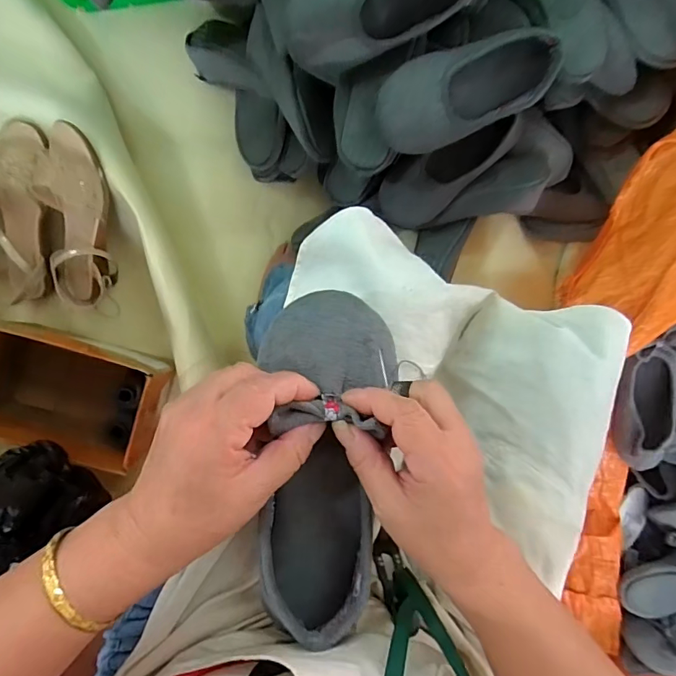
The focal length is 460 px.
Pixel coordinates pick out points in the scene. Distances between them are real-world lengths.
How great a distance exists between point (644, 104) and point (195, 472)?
79.6 cm

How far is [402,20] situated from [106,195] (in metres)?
0.444

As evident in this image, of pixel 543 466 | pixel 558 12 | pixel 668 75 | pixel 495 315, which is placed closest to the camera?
pixel 543 466

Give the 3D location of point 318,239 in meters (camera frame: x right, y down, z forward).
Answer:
(-0.015, -0.078, 0.365)

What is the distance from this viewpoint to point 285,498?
1.074 ft

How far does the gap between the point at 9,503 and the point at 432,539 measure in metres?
0.463

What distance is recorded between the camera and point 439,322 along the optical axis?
0.380 meters

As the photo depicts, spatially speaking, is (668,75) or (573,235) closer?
(668,75)

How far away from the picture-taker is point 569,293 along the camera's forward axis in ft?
2.156

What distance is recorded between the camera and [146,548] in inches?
9.47

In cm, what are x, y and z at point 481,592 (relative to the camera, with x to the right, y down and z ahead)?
(8.2, 14.6, 26.3)

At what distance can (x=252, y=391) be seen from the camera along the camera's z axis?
24.9cm

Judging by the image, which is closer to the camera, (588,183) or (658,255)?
(658,255)

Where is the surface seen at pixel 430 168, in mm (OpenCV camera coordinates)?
(135, -247, 671)

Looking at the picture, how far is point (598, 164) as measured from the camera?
76.1 cm

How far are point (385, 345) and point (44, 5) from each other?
0.761m

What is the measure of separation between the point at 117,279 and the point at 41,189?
0.526 ft

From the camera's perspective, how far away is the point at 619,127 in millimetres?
723

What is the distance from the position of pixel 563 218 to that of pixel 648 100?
20.2 cm

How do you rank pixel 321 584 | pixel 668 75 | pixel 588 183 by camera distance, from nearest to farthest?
1. pixel 321 584
2. pixel 668 75
3. pixel 588 183

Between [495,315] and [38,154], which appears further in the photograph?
[38,154]

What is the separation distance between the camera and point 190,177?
733 millimetres

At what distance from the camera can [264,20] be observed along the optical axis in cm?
60.3
